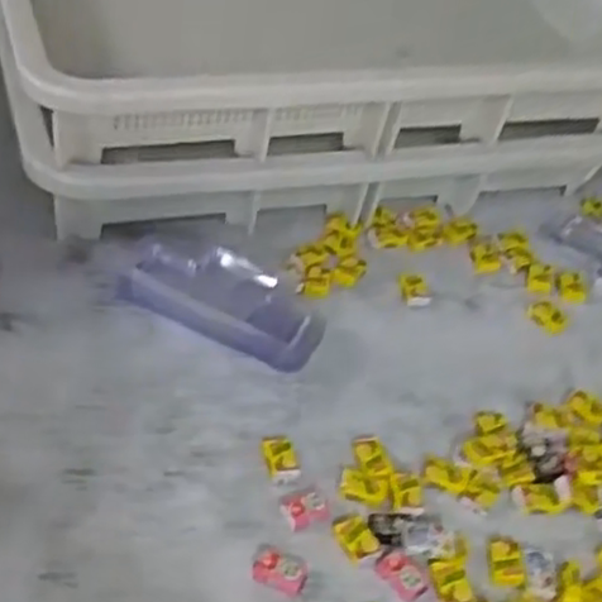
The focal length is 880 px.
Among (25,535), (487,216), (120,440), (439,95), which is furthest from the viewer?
(487,216)

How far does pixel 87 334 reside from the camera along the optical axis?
0.569m

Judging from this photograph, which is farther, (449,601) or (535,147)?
(535,147)

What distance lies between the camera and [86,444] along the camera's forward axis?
1.649ft

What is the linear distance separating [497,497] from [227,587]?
17.2 cm

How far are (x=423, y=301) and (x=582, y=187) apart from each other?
0.234 m

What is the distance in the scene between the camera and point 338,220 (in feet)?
2.281

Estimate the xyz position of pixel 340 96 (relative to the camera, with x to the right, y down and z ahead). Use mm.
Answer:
(25, -134, 612)

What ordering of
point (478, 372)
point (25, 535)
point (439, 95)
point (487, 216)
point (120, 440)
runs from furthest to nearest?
point (487, 216) → point (439, 95) → point (478, 372) → point (120, 440) → point (25, 535)

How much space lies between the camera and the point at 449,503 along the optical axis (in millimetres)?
518

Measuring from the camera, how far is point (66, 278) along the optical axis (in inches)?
24.27

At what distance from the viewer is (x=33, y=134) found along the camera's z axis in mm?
598

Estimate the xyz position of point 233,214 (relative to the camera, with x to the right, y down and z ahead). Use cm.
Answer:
(-5.1, -6.4, 66.5)

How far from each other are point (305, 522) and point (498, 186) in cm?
35.4

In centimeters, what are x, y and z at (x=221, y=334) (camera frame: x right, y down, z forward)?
(-5.3, 2.2, 58.6)

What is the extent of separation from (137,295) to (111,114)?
0.117 m

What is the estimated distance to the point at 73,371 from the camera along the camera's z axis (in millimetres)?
543

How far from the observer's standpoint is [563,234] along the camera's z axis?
723 millimetres

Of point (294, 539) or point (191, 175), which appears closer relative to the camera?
point (294, 539)

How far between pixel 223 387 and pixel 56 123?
20.1 centimetres

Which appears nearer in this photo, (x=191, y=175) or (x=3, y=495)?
(x=3, y=495)

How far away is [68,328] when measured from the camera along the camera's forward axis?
57.5 centimetres

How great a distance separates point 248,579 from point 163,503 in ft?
0.217
